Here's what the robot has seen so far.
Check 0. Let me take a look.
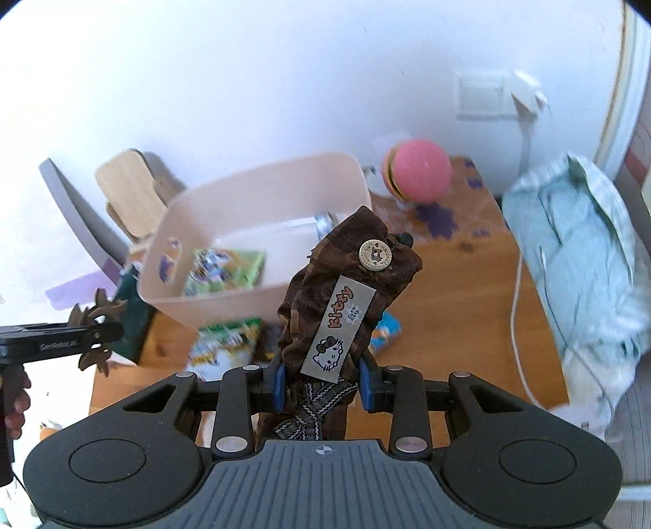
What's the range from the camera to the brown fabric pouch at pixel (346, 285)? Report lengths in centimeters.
10.5 cm
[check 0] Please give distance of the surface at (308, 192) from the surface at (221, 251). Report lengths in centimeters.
16.9 cm
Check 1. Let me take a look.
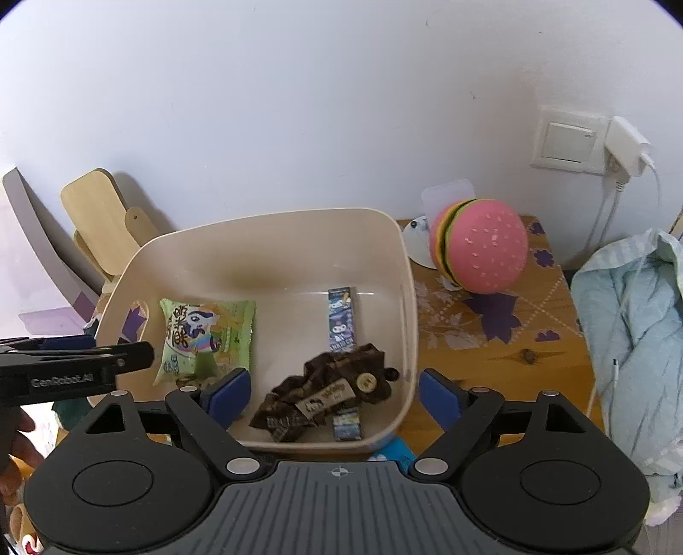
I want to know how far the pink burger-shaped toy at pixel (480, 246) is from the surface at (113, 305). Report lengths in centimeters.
39.4 cm
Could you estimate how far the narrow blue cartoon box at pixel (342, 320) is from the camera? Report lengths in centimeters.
33.2 cm
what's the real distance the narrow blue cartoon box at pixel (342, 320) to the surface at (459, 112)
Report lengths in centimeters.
27.6 cm
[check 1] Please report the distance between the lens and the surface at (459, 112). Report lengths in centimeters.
30.6 cm
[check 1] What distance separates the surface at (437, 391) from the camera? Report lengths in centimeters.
9.9 cm
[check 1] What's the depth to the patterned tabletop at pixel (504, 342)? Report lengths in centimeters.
30.5 cm
